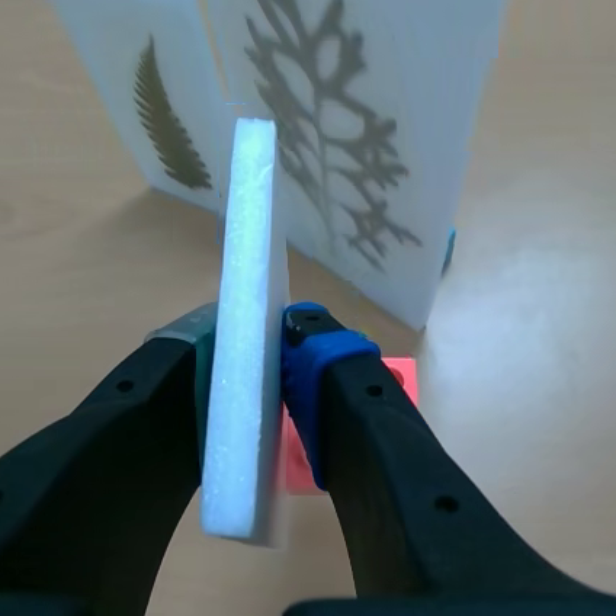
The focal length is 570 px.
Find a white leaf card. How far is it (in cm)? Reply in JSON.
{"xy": [244, 225], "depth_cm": 9.4}
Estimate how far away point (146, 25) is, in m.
0.188
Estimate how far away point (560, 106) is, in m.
0.279
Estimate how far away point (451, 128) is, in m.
0.137
